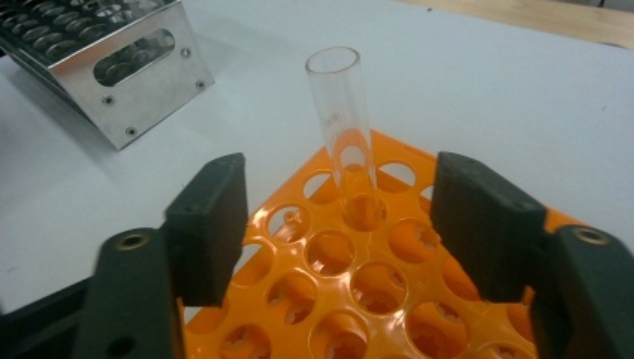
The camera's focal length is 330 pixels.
Which of the point at (88, 51) and the point at (178, 231) is at the front, depth-wise?
Answer: the point at (178, 231)
The point at (542, 178) and the point at (546, 109): which one is nearer to the camera?
Answer: the point at (542, 178)
What's the camera depth reading for the point at (186, 77)? Use centimetres.
Answer: approximately 27.1cm
The point at (88, 51) is how far from the point at (447, 23)? Use centimetres.
Answer: approximately 29.4cm
